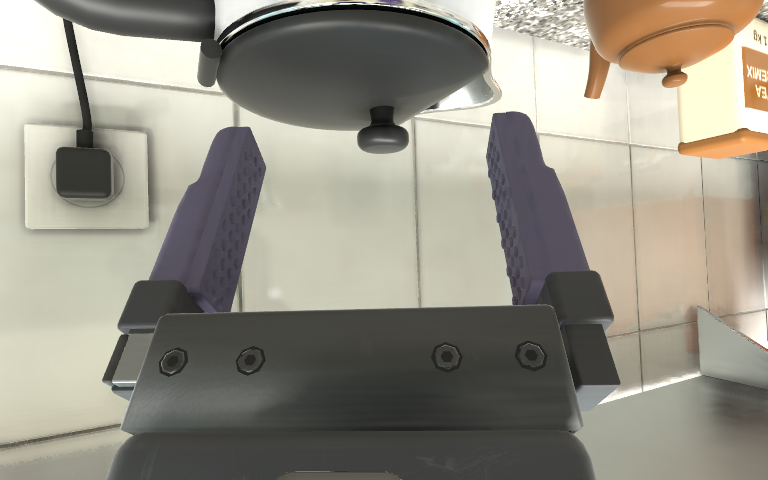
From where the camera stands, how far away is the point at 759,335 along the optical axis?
0.84 metres

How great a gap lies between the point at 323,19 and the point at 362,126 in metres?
0.09

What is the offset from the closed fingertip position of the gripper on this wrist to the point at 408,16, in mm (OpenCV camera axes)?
(12, -42, 9)

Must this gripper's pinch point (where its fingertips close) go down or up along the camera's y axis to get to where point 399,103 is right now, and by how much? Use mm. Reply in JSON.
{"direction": "up", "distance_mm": 32}

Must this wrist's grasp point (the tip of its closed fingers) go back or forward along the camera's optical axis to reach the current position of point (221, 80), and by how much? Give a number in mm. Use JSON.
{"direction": "forward", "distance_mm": 44}

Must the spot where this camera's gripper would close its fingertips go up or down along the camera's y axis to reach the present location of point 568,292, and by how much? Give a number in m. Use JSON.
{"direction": "down", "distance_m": 0.040}

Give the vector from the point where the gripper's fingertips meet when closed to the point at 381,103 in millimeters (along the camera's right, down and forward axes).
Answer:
(3, -31, 61)

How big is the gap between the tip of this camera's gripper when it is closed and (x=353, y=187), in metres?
0.35

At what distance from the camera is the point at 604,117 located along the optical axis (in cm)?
66.2

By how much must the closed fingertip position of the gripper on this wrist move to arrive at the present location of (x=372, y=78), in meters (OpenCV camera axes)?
(-0.001, -0.032, 0.035)

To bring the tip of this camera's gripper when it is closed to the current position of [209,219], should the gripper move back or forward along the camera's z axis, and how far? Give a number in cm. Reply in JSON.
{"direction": "back", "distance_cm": 2.5}

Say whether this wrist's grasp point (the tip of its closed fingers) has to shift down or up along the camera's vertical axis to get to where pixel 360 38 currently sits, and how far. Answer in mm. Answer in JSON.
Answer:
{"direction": "up", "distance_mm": 36}

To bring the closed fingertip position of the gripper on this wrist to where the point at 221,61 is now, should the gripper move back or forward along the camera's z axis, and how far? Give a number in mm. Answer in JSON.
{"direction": "forward", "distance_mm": 30}

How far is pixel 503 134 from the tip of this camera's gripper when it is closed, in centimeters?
3.8

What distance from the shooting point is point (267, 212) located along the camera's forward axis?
428 mm

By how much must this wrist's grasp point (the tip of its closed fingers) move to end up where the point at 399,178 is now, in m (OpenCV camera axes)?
(0.022, -0.043, 0.369)

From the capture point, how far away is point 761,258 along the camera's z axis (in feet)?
2.81

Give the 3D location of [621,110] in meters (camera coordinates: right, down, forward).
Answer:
(0.383, -0.209, 0.681)

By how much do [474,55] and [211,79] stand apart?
0.341 feet

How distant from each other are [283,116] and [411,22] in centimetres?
9.1
